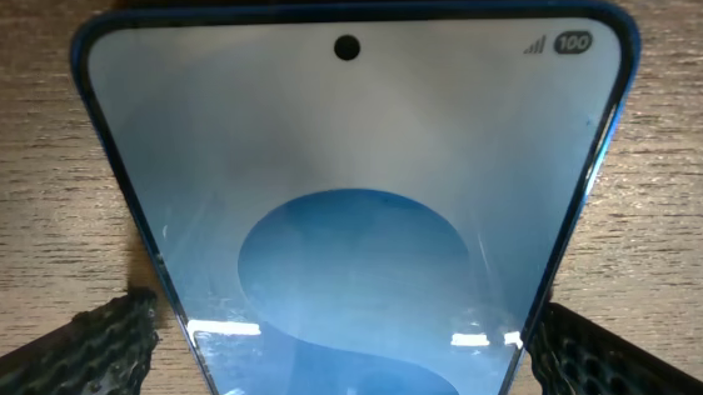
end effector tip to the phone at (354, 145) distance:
5 centimetres
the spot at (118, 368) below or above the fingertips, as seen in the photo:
below
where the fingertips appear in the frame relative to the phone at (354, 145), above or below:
below
